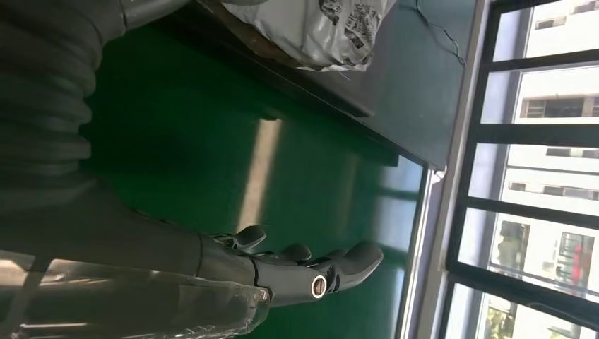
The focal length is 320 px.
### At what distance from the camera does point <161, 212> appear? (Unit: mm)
From the viewpoint of this photo, point <161, 212> is 271 mm away.

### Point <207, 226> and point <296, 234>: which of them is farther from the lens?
Looking at point <207, 226> and point <296, 234>, the one further back is point <296, 234>.

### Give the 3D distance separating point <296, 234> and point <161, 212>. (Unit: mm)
The distance separating point <296, 234> and point <161, 212> is roughly 175 mm.

